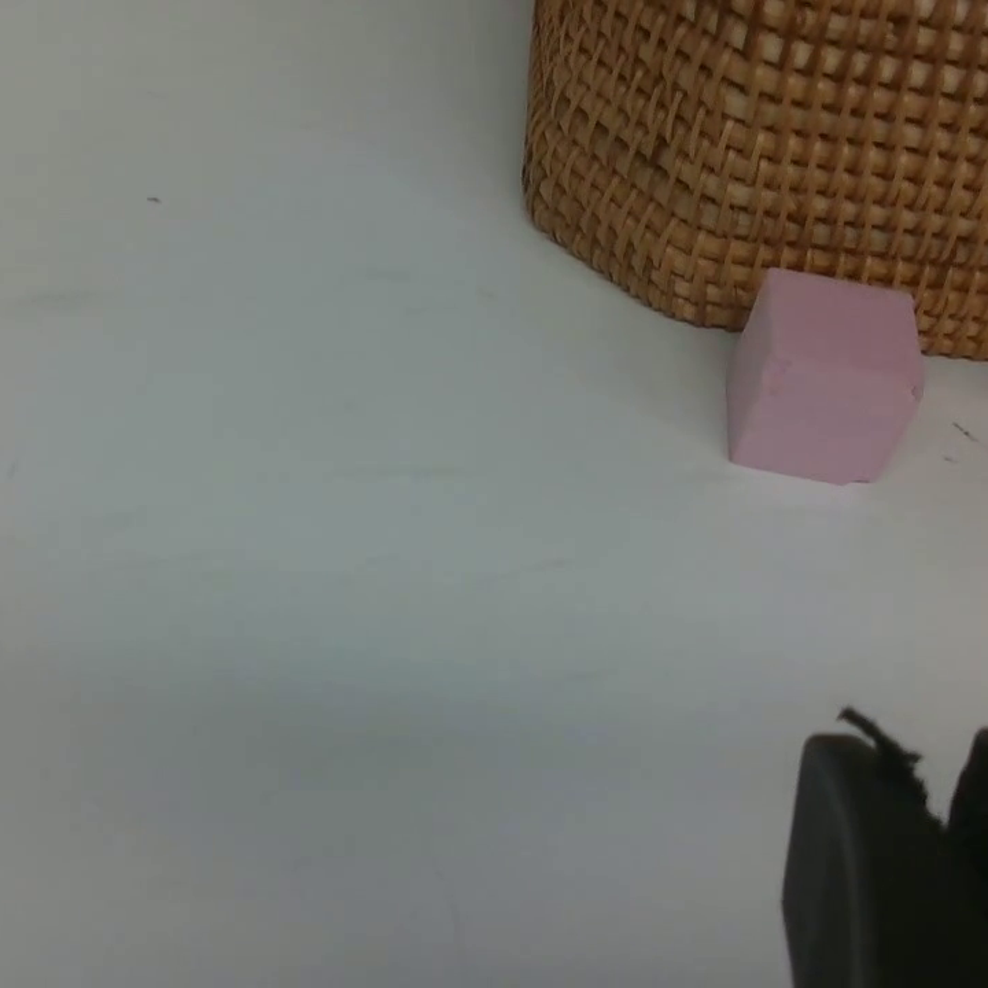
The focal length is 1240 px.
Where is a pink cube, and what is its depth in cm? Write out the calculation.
Location: (825, 358)
Opposite edges: (807, 478), (845, 281)
Size in the image = sqrt((845 - 807)**2 + (478 - 281)**2) = 201 px
Actual size ~ 4.8 cm
Distance = focal length * actual size / size in the image = 1240 * 4.8 / 201 = 29.6 cm
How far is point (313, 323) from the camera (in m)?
0.327
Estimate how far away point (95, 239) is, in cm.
33.8
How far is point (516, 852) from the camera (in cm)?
23.3
